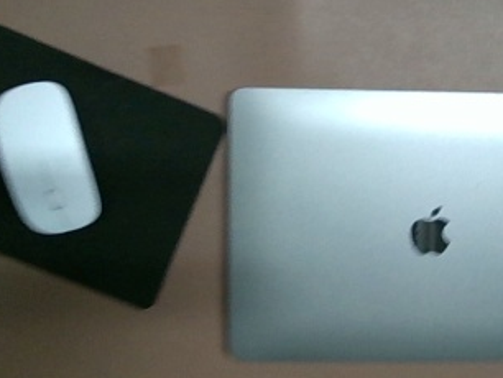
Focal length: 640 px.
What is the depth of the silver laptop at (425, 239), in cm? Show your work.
Actual span ≈ 20.8 cm
Endpoints: (424, 358), (427, 92)
Apparent span = √((427 − 424)² + (358 − 92)²) = 266 px
Distance from the camera = focal length × actual span ÷ apparent span = 640 × 20.8 ÷ 266 = 50.0 cm
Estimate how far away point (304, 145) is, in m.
0.478
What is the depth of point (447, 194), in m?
0.488
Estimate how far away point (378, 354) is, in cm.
50.0
